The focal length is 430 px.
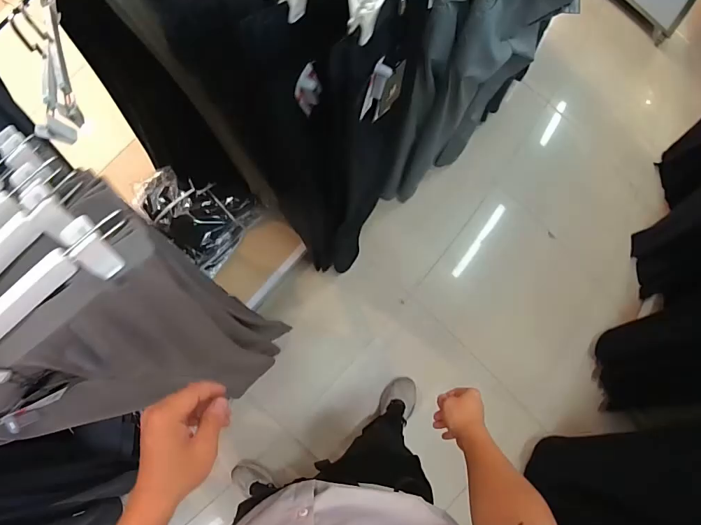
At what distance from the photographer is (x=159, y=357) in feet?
1.693

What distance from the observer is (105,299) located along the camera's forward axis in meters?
0.319

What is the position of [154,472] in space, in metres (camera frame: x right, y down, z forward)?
(-0.154, 0.177, 0.298)

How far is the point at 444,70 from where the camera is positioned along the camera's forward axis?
86.2 cm

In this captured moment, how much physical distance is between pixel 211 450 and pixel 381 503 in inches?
8.29

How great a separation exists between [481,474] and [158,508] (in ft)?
1.241

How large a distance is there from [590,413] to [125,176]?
6.356ft

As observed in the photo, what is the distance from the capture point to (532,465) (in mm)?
1331

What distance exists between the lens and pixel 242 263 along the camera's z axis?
1395 mm

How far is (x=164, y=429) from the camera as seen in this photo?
30.4 cm

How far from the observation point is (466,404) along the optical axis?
1.922 ft

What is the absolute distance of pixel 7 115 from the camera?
35.6 cm

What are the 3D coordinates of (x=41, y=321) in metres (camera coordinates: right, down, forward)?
(-0.242, 0.046, 0.274)

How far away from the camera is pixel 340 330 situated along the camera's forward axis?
1404mm

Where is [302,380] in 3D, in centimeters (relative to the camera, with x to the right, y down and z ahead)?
(-14.4, 37.5, 133.2)
